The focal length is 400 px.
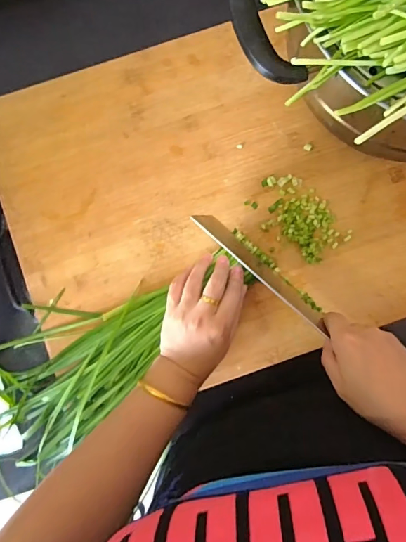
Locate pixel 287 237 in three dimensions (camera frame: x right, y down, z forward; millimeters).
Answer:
(95, -39, 431)

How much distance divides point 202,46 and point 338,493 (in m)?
0.434

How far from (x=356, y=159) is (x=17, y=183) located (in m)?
0.383

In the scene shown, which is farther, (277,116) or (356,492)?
(277,116)

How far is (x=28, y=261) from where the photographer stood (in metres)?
0.478

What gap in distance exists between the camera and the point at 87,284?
0.472 m

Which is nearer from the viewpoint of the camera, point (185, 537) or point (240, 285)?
point (185, 537)

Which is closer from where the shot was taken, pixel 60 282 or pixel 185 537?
pixel 185 537

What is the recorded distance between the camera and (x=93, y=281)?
469 mm

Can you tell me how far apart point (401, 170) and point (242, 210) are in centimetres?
18.7

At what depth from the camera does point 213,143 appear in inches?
17.45

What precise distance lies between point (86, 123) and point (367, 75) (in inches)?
12.76

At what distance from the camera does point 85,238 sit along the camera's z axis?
469 mm

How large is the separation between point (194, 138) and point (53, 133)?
0.163 metres

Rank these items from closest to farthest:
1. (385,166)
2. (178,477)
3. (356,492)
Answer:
1. (356,492)
2. (385,166)
3. (178,477)

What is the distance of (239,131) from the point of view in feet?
1.431

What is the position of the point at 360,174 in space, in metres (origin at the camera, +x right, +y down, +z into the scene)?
(0.177, -0.109, 0.417)

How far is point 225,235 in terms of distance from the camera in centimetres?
43.2

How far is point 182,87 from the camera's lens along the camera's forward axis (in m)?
0.441

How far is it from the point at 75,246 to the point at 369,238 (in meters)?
0.331

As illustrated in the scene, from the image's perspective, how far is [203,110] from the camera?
44.0 centimetres

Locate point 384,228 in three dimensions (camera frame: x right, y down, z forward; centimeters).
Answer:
(20.7, -4.9, 42.4)

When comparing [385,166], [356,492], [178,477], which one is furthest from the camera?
[178,477]
